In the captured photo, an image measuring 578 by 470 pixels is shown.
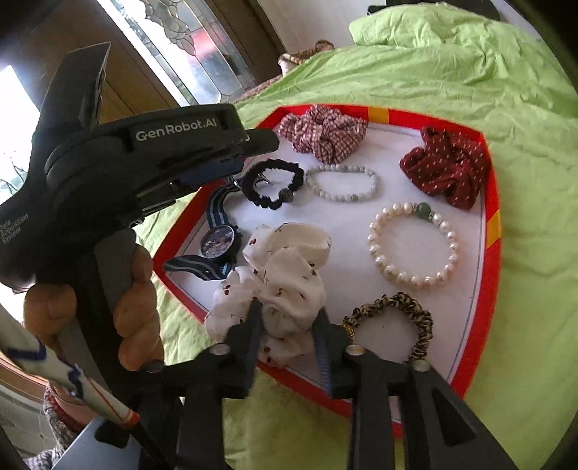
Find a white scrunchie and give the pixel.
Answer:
[285, 278]

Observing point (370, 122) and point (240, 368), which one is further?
point (370, 122)

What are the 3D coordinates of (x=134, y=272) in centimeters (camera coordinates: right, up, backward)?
(-7.1, -1.1, -8.6)

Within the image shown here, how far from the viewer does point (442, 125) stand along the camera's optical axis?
16.2 cm

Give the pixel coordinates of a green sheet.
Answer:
(469,72)

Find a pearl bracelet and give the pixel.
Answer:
(414,246)

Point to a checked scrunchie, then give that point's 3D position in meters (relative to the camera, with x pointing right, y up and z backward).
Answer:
(325, 131), at (0.037, 0.110, -0.184)

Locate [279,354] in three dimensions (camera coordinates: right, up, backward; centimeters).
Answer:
(-0.3, -5.6, -10.8)

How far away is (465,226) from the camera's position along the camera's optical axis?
0.125 meters

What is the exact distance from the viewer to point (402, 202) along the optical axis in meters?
0.155

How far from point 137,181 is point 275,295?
0.080 metres

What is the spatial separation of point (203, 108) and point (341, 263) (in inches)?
4.91

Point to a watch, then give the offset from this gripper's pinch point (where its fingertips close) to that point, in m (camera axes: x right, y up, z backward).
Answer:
(220, 242), offset (-0.057, 0.043, -0.057)

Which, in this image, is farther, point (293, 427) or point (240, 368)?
point (293, 427)

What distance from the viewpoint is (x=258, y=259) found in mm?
124

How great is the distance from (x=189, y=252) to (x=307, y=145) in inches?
6.30

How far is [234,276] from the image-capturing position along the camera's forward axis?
0.133 metres

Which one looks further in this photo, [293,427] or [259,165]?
[259,165]

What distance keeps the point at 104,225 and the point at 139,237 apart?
29.1cm

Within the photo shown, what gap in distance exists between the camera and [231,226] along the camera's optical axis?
0.626ft

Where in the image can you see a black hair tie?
(273, 184)

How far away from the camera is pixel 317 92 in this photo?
34.1cm

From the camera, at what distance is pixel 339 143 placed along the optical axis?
19.2 cm
